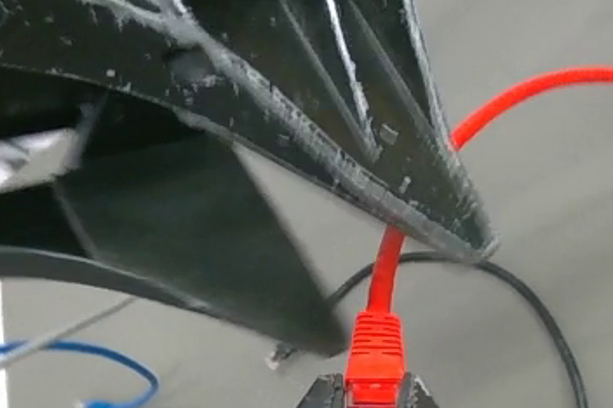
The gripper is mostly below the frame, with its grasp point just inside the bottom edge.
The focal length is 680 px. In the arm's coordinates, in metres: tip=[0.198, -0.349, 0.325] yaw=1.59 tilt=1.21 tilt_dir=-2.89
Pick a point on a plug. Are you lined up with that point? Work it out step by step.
Plug: at (375, 393)
Spot straight below the gripper: (371, 393)
Error right in the image ≈ 0.002 m
Error up in the image ≈ 0.000 m
Image right, in the arm's axes = (cos(yaw), sin(yaw)) = (cos(1.59), sin(1.59)) = (-0.019, 1.000)
Image up, in the arm's axes = (-sin(yaw), cos(yaw)) = (-1.000, -0.019)
Move = error right × image right + error up × image up = 0.002 × (-0.019, 1.000) + 0.000 × (-1.000, -0.019) = (0.000, 0.002) m
New position = tip + move = (0.198, -0.349) + (0.000, 0.002) = (0.198, -0.347) m
Length of the move = √(0.000² + 0.002²) = 0.002 m
Lined up (within 0.02 m)? 0.002 < 0.02, so yes
